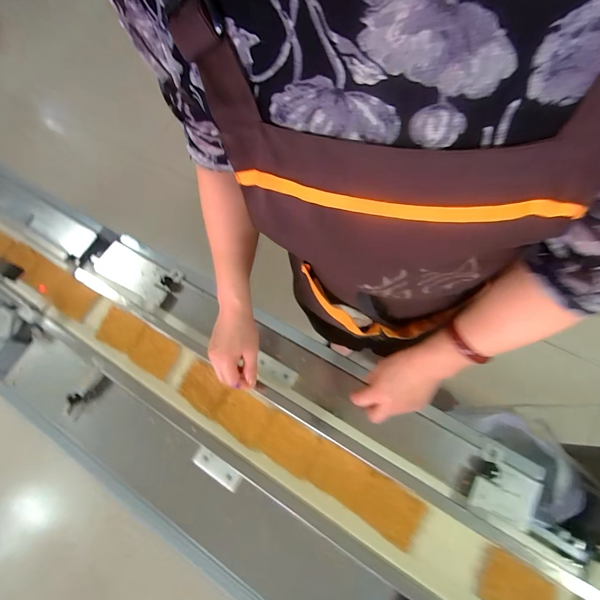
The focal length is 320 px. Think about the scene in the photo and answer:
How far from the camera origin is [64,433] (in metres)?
0.576

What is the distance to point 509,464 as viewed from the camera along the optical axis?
1.605 ft

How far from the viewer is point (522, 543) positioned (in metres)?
0.452

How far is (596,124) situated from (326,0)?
13.9cm

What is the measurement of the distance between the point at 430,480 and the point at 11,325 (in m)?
0.839

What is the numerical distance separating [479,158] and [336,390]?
0.466 meters

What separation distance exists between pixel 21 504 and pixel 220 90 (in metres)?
2.278

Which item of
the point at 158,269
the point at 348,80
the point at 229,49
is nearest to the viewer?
the point at 348,80

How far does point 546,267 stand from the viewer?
1.017 ft

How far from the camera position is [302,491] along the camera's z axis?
1.633ft

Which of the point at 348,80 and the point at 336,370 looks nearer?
the point at 348,80

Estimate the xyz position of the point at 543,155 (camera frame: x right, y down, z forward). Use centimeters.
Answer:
(12.6, -7.5, 16.7)

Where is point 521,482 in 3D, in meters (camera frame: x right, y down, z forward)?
(0.329, 0.271, 0.481)

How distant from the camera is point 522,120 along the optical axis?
16.0 centimetres

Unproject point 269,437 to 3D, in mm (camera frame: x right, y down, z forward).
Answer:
(-51, 225, 530)

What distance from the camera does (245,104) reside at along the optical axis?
0.212 metres

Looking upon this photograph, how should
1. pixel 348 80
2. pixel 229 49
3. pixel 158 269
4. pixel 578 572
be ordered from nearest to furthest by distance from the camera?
pixel 348 80 < pixel 229 49 < pixel 578 572 < pixel 158 269

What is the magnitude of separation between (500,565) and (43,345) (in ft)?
2.805

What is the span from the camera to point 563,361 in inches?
46.74

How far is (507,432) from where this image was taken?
2.488ft

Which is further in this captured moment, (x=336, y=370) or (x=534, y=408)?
(x=534, y=408)

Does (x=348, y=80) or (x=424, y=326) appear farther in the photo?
(x=424, y=326)

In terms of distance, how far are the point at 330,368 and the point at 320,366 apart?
0.019 m
